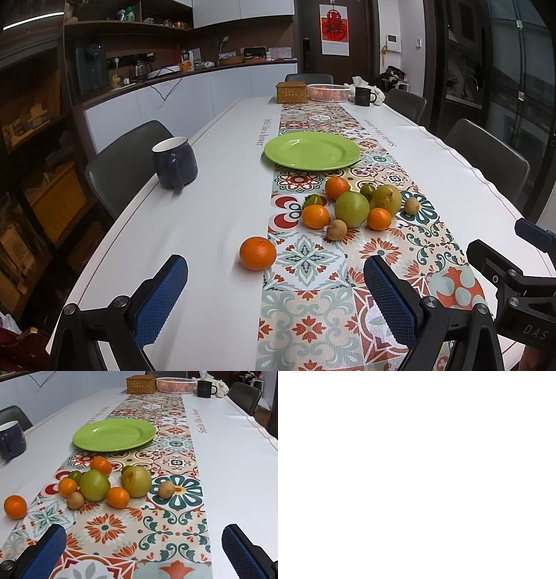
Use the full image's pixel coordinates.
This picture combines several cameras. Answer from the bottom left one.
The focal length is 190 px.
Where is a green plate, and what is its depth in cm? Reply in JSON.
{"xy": [114, 434], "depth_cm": 51.0}
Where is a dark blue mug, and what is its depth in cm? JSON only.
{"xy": [10, 439], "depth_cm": 40.0}
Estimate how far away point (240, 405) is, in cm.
86.3
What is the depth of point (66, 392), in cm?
159.4
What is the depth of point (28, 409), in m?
1.146
